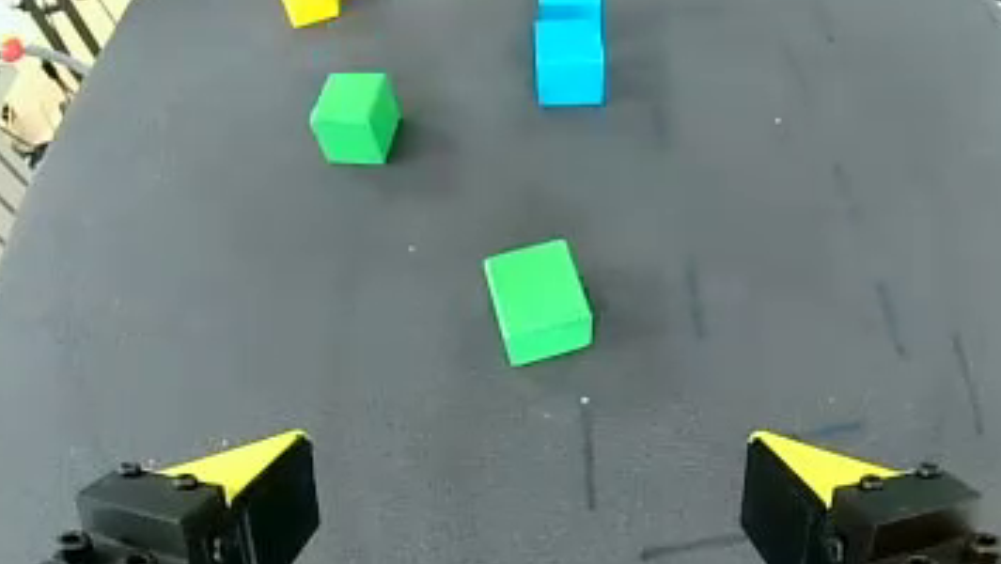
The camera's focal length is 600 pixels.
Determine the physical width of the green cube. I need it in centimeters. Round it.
3cm.
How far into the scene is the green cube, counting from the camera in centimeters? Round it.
19cm.
